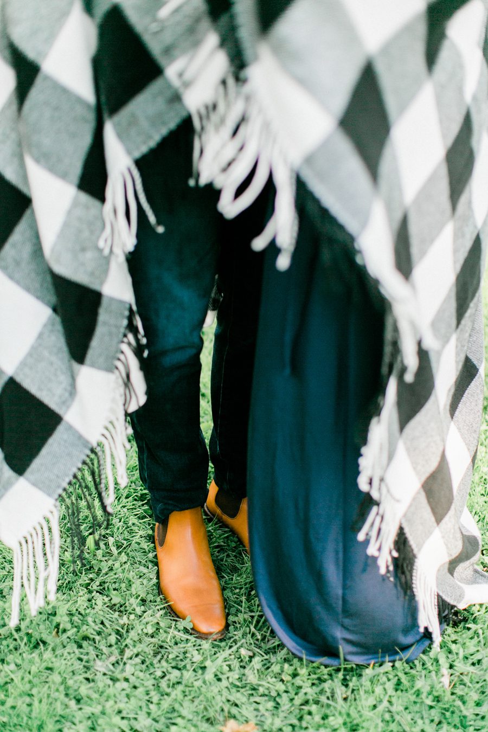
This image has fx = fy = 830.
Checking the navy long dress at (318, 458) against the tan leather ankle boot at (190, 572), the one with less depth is the navy long dress.
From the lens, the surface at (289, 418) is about 4.4 feet away.
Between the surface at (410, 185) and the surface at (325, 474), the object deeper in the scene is the surface at (325, 474).
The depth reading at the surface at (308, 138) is 3.3 feet.
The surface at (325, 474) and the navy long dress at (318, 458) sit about 0.1 feet from each other.
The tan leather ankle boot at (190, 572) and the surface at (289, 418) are 1.5 feet apart.
